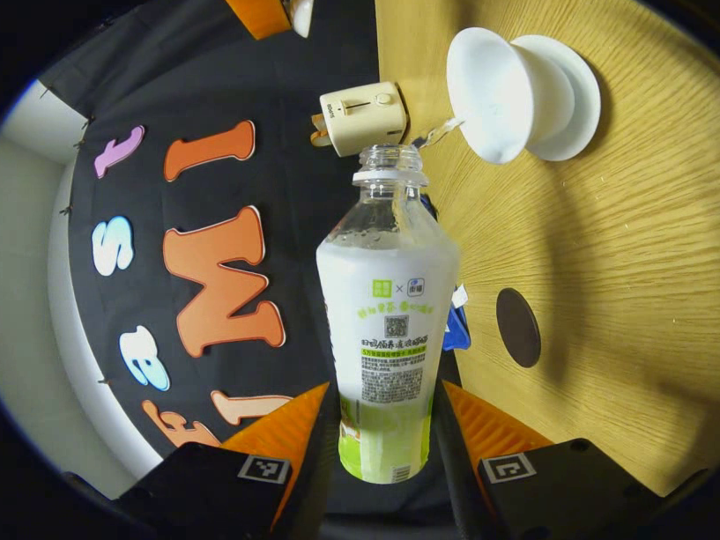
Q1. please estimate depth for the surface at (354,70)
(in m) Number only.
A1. 0.517

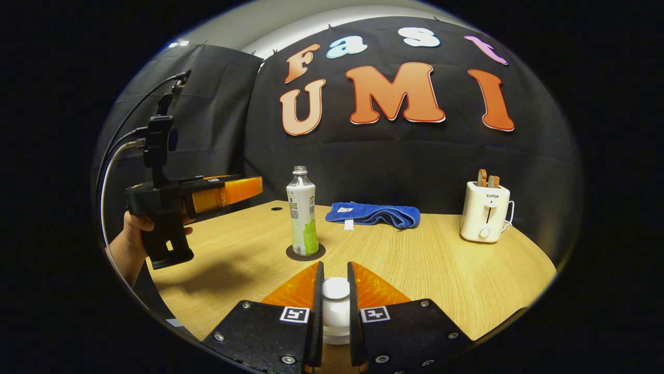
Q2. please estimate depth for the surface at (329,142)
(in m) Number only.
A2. 0.656

